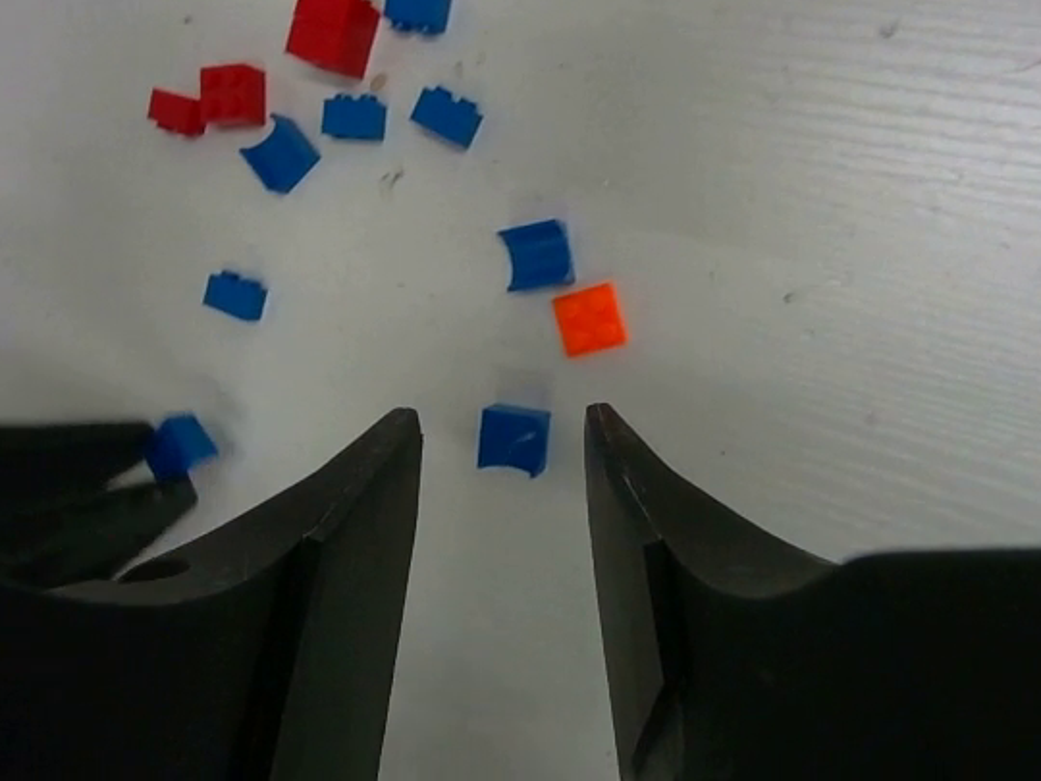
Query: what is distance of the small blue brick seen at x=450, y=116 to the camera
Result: ~198 millimetres
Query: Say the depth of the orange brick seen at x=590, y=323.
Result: ~192 millimetres
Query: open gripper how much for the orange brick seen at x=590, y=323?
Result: ~16 millimetres
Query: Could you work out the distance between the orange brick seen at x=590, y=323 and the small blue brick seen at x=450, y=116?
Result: ~65 millimetres
